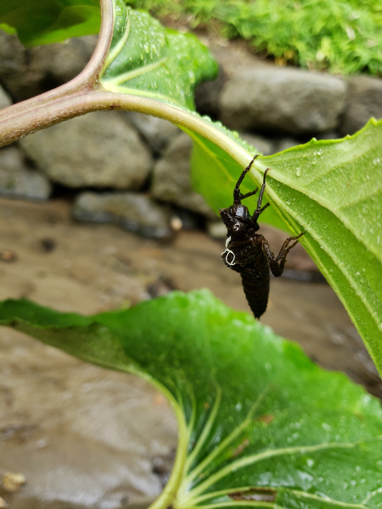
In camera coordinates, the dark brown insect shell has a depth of 12.8 cm.
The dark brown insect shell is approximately 1.1 cm in width.
